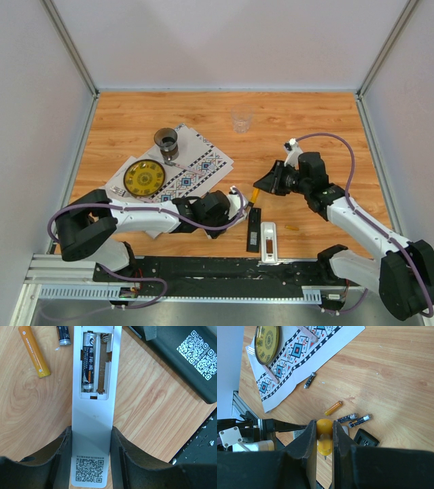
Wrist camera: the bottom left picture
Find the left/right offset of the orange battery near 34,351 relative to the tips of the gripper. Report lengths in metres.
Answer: That's 0.048 m to the left.
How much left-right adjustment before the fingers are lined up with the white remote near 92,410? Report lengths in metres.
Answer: About 0.001 m to the right.
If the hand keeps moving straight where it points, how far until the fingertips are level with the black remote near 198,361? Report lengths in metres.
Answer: It's 0.031 m.
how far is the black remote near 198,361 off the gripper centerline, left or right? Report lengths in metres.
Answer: Estimate: 0.088 m to the right.
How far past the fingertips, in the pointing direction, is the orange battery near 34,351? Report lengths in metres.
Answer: About 0.038 m.
